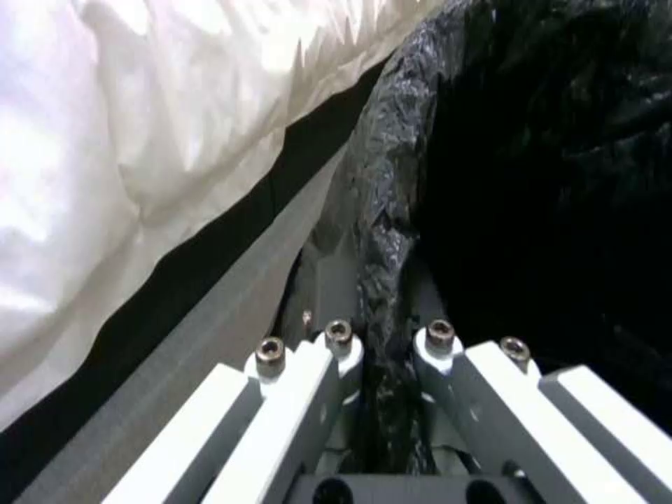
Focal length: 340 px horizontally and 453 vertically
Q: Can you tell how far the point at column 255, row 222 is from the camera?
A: Its depth is about 0.530 meters.
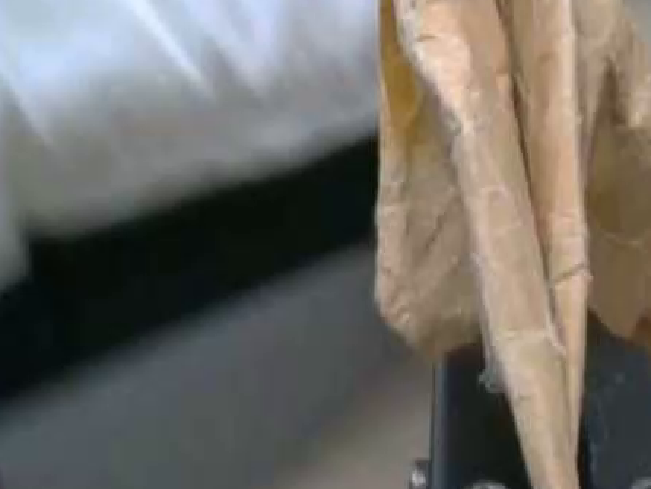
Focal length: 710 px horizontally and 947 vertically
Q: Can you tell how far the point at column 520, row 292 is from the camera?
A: Its depth is about 0.101 meters.
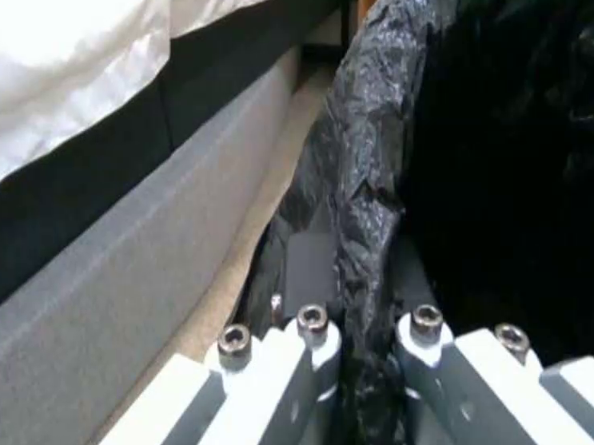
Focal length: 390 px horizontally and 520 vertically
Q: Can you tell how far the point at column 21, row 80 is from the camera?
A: Its depth is about 0.313 meters.
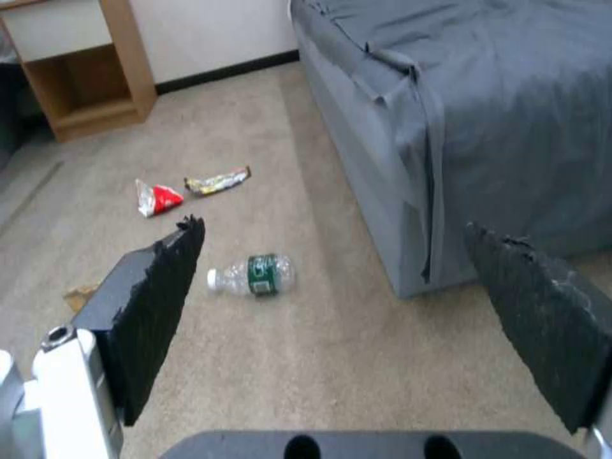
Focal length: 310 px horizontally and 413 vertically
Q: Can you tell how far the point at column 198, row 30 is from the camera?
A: Its depth is about 1.621 meters.
